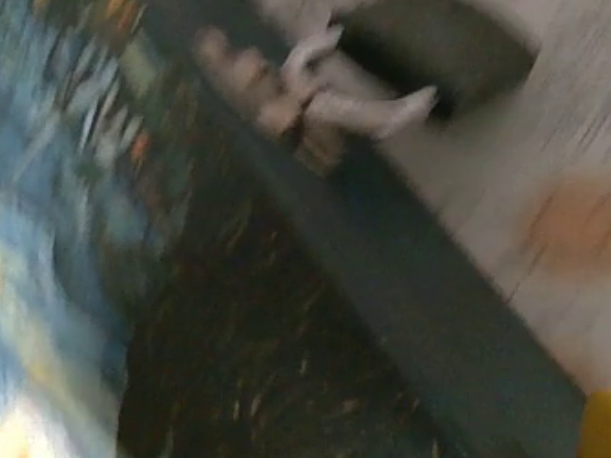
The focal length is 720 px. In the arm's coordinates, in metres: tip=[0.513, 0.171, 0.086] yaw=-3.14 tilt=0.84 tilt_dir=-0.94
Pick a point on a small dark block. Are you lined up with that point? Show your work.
Small dark block: pixel (436, 50)
Spot straight below the gripper: (421, 379)
Gap right in the image ≈ 0.016 m
Gap up in the image ≈ 0.062 m
Image right, in the arm's axes = (cos(yaw), sin(yaw)) = (cos(-3.14), sin(-3.14)) = (-1.000, -0.002)
Image up, in the arm's axes = (-sin(yaw), cos(yaw)) = (0.002, -1.000)
Move = gap right × image right + gap up × image up = 0.016 × (-1.000, -0.002) + 0.062 × (0.002, -1.000) = (-0.016, -0.062) m
Goal = tip + move = (0.513, 0.171) + (-0.016, -0.062) = (0.497, 0.109) m
Distance to move = √((-0.016)² + (-0.062)²) = 0.064 m
Lined up (within 0.02 m)? 0.064 ≥ 0.02, so no
